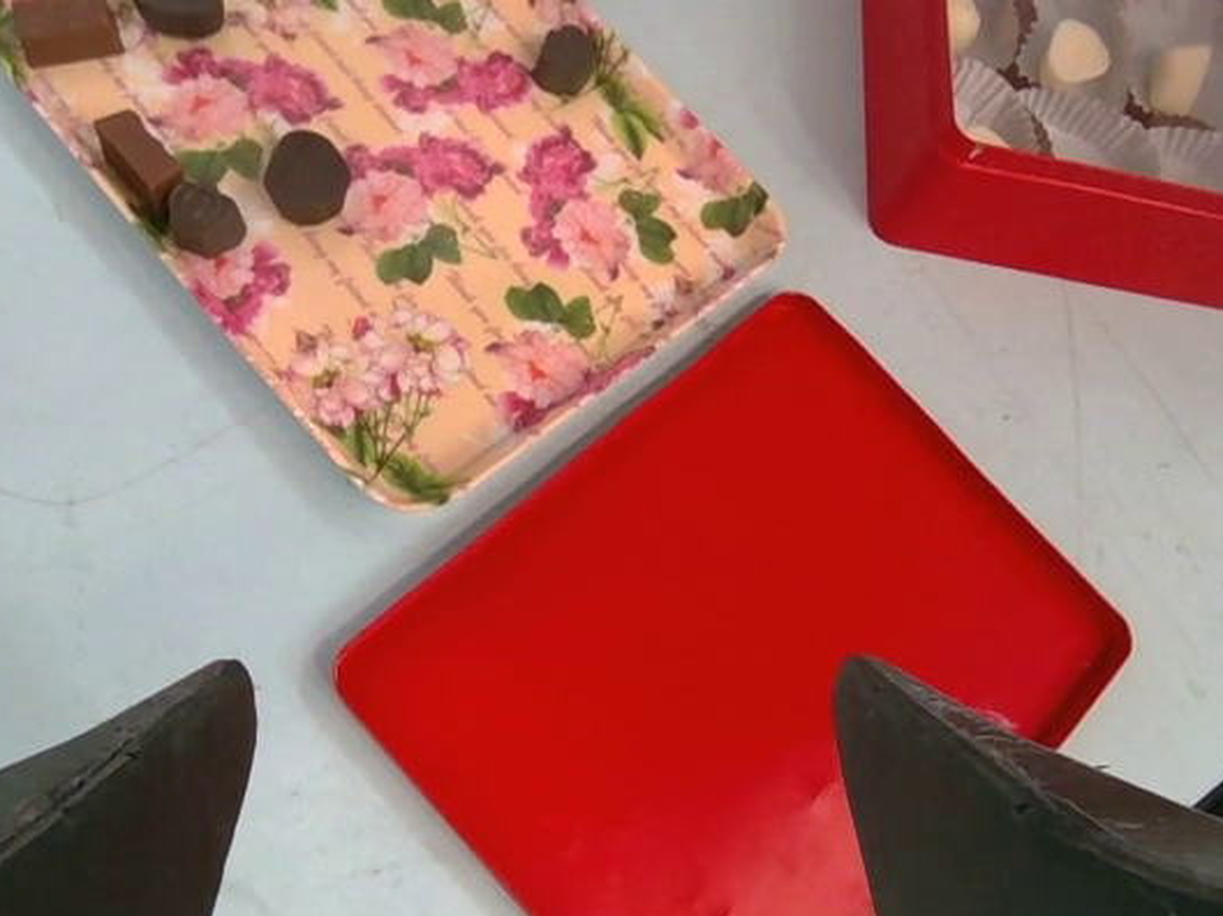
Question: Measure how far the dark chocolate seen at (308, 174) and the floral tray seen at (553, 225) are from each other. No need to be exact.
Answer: Around 10 cm.

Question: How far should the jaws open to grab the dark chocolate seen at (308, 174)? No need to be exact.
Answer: Around 3 cm.

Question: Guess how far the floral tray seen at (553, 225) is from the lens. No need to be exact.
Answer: Around 40 cm.

